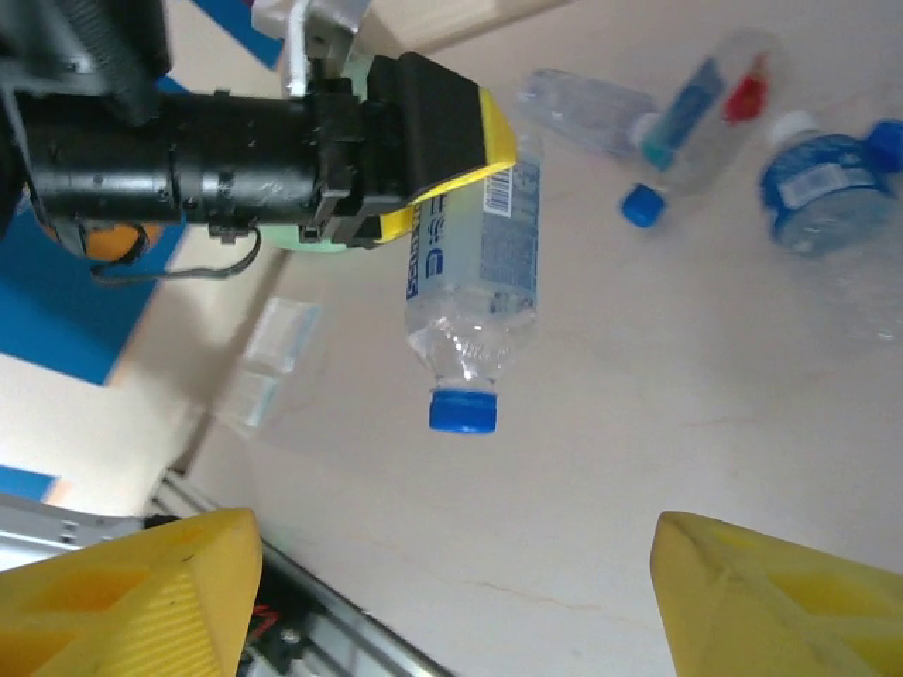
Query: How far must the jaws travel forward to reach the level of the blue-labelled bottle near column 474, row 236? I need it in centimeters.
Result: Roughly 18 centimeters
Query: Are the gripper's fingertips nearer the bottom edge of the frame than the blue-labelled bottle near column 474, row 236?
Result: Yes
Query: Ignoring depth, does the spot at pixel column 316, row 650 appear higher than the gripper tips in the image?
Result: No
